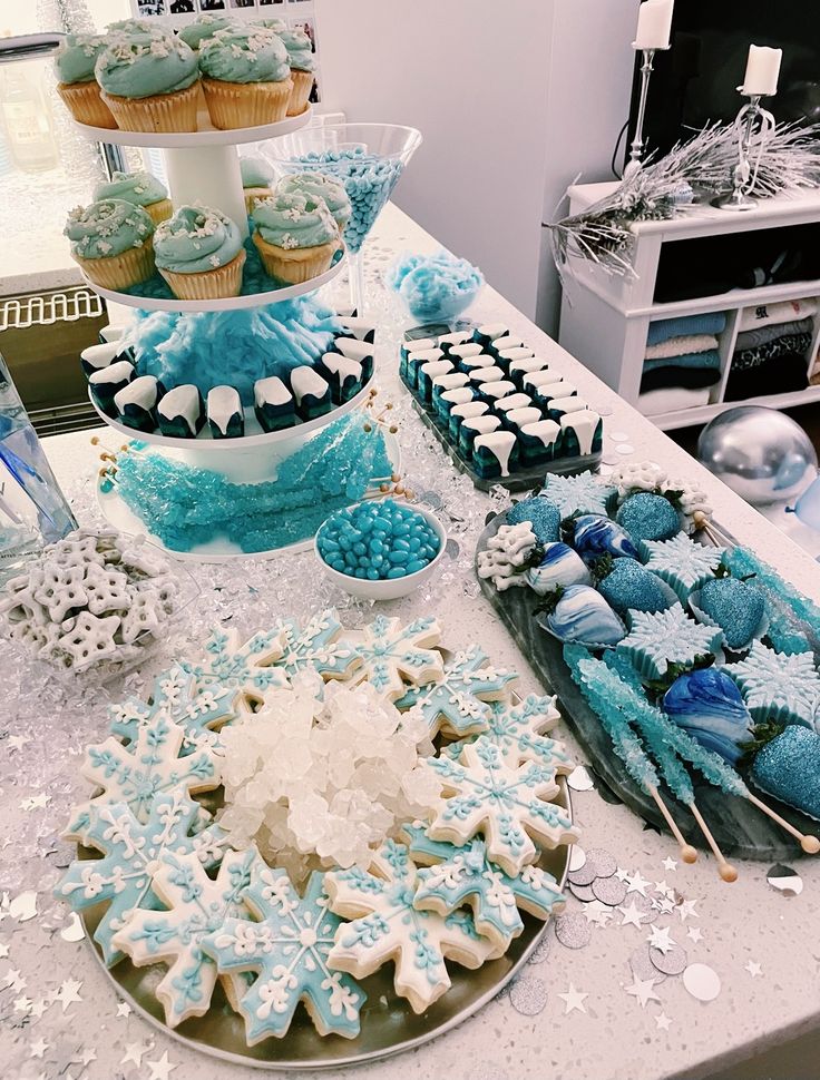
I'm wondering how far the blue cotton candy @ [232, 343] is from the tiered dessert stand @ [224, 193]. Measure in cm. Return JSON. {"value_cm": 12.2}
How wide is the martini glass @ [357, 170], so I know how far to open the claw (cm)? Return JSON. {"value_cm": 15.6}
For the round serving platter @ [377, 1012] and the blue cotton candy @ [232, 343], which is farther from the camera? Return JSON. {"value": "blue cotton candy"}
